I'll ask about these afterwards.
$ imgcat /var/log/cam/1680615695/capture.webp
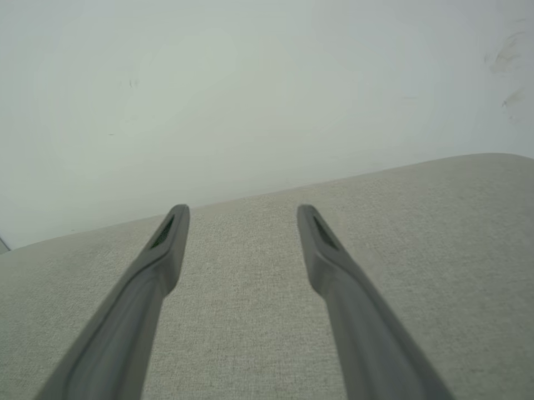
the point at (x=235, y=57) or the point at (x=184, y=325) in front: The point at (x=184, y=325)
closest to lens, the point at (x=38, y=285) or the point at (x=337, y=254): The point at (x=337, y=254)
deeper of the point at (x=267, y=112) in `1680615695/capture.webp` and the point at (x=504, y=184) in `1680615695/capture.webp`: The point at (x=267, y=112) in `1680615695/capture.webp`
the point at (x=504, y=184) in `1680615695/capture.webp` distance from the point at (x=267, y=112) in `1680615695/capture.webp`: 0.412 m
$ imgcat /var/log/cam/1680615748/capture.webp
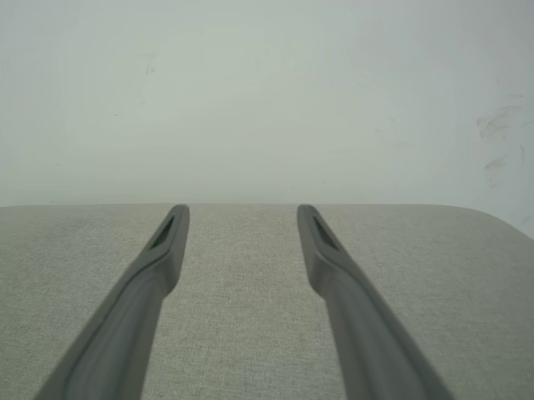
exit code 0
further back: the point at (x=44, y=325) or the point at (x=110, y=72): The point at (x=110, y=72)
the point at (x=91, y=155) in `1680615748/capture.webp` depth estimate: 0.666 m
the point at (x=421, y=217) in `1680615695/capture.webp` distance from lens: 0.336 m
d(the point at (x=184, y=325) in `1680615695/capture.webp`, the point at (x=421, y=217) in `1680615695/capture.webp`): 0.290 m
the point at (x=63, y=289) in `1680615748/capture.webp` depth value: 0.292 m
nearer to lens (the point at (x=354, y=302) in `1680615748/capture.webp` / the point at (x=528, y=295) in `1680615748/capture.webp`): The point at (x=354, y=302) in `1680615748/capture.webp`
